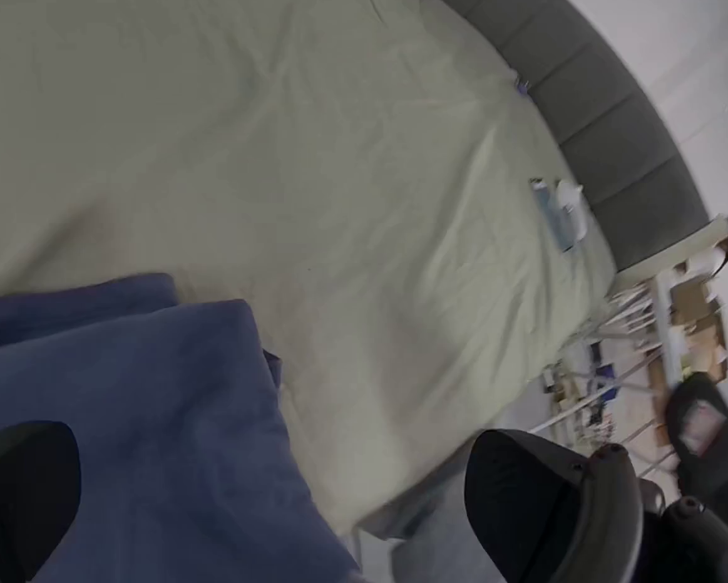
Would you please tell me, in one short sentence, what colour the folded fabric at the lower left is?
The folded fabric is dark blue.
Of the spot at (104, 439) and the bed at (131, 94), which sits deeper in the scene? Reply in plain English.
The farther one is the bed.
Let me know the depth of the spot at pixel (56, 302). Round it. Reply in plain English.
Around 13cm.
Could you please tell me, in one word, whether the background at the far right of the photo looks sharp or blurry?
Blurry
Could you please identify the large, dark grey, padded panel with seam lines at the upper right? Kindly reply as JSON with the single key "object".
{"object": "headboard"}
